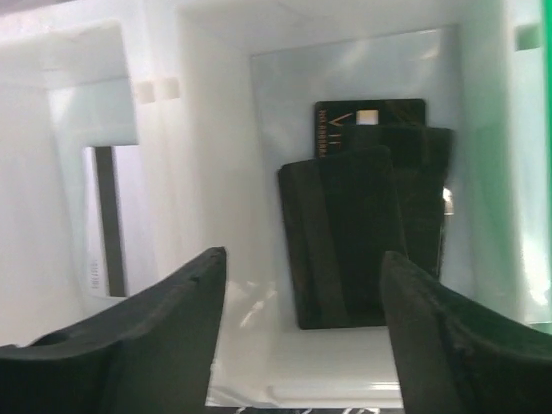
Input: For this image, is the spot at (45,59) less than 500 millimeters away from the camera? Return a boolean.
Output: true
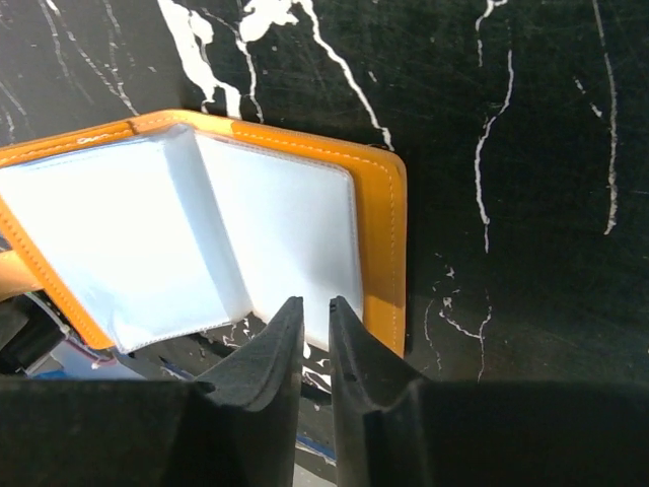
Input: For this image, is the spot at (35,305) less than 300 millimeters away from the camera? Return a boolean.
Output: false
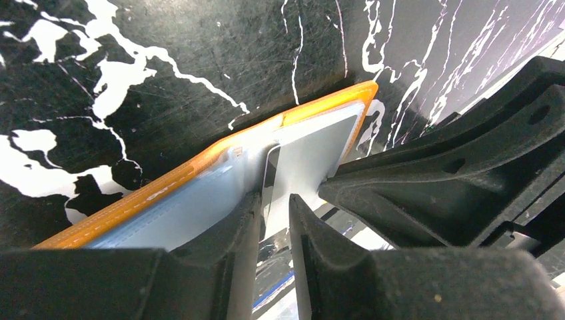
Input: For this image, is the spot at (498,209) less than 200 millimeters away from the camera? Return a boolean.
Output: true
